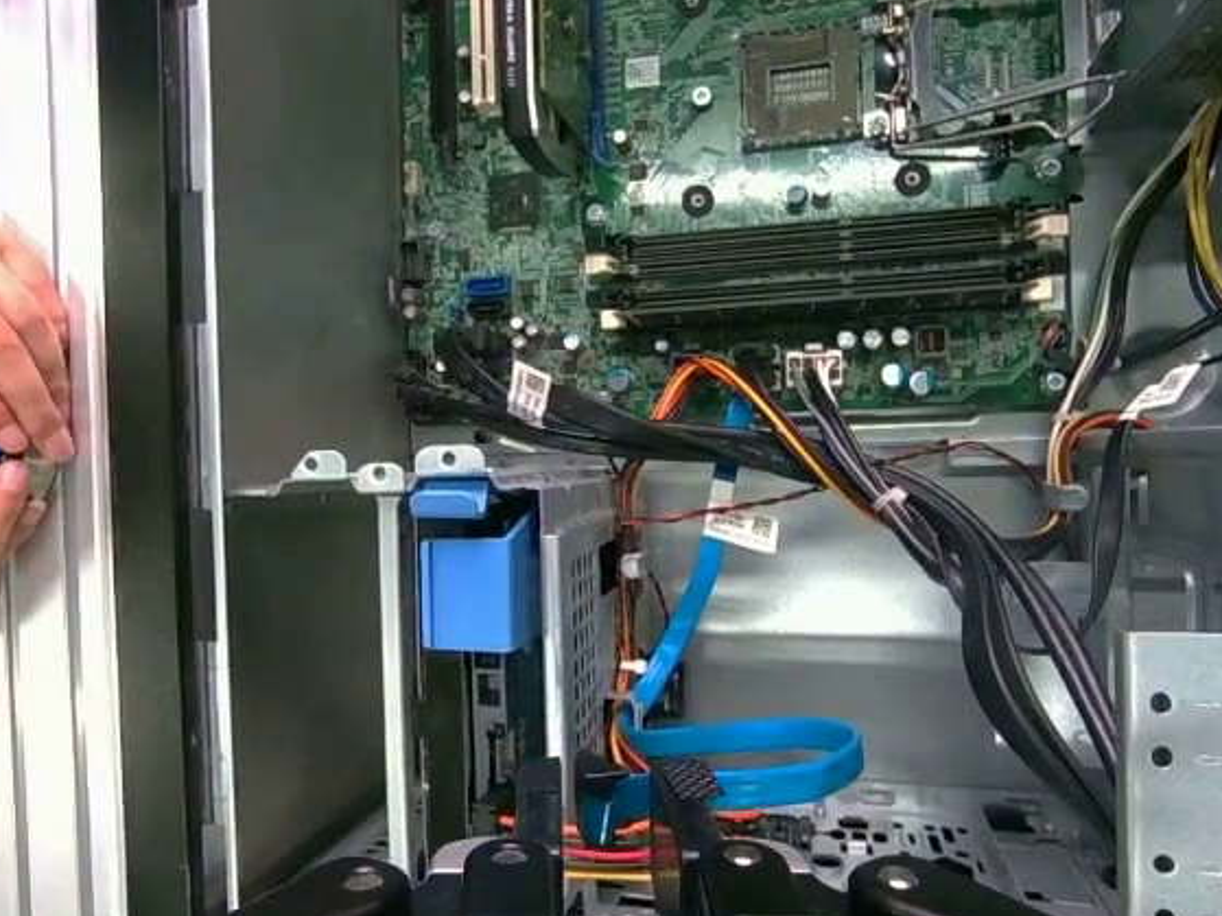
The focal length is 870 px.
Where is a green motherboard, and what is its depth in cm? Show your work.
Pixel: (663, 165)
Opposite edges: (405, 172), (1078, 172)
Apparent size = 1078 − 405 = 673 px
Actual size ≈ 24.8 cm
Depth = focal length × actual size / apparent size = 870 × 24.8 / 673 = 32.1 cm
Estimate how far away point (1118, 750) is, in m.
0.16
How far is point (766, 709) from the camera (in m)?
0.34
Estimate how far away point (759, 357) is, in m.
0.30
